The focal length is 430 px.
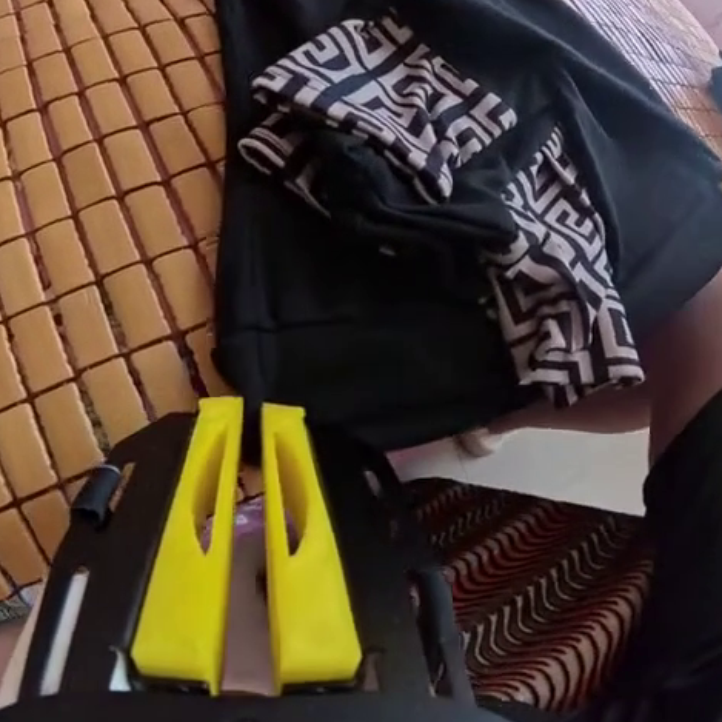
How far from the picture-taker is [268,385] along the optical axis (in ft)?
0.582

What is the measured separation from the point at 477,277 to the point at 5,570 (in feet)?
0.838

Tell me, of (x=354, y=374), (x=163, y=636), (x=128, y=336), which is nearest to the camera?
(x=163, y=636)

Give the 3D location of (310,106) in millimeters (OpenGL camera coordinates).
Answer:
(-18, 116, -179)

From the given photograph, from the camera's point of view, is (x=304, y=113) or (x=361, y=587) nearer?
(x=361, y=587)

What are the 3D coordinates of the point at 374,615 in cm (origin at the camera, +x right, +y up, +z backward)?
(0.4, -4.2, -6.5)

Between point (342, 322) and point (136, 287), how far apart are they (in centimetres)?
9.1

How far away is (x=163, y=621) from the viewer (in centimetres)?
5.6

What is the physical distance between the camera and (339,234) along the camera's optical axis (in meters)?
0.197

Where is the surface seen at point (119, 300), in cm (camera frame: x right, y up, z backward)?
(-10.0, 2.7, -16.3)

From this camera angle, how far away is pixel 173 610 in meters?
0.058

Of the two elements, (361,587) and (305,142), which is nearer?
(361,587)

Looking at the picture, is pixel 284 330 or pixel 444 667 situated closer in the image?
pixel 444 667

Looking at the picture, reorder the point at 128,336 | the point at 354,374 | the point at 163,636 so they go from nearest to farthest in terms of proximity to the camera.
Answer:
1. the point at 163,636
2. the point at 128,336
3. the point at 354,374

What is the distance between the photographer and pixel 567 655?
228mm

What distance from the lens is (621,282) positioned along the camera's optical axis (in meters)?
0.265

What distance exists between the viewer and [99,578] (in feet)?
0.194

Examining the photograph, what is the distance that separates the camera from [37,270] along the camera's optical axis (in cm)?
15.3

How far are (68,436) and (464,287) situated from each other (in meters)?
0.191

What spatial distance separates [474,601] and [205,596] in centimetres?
30.9

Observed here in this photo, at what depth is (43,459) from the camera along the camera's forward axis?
13.8cm

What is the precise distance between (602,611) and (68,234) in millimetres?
389

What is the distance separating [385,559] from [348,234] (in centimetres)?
15.2
